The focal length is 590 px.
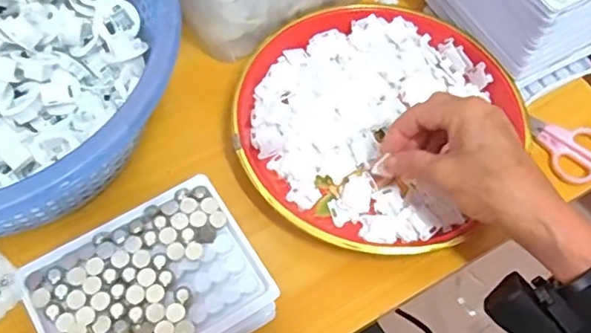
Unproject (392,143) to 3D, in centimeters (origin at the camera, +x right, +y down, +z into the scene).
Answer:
(6.9, -1.6, 42.2)

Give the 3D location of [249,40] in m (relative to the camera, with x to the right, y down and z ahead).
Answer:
(-0.039, -0.106, 0.498)

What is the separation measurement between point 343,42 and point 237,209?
164mm

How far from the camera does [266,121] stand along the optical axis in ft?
1.507

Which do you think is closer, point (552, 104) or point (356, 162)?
point (356, 162)

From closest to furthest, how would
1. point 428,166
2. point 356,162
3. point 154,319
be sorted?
point 154,319
point 428,166
point 356,162

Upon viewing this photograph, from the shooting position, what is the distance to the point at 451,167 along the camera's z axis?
373 millimetres

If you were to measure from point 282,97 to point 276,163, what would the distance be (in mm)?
56

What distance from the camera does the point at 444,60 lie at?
0.495m

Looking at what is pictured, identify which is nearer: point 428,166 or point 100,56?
point 428,166

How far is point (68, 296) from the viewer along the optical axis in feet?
1.131

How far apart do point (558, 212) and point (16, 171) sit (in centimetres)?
34.4

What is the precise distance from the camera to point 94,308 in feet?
1.124

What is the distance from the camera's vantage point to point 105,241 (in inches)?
14.34

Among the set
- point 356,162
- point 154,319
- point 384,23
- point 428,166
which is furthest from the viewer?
point 384,23

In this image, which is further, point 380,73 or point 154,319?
point 380,73

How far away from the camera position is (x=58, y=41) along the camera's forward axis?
445 millimetres

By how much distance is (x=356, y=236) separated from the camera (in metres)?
0.423

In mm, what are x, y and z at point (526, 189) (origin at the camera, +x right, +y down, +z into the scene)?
(134, 13, 347)

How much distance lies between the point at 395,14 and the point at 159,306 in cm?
30.9

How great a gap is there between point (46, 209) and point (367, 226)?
217 mm

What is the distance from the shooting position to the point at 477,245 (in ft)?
1.478

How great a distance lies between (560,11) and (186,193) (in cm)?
27.9
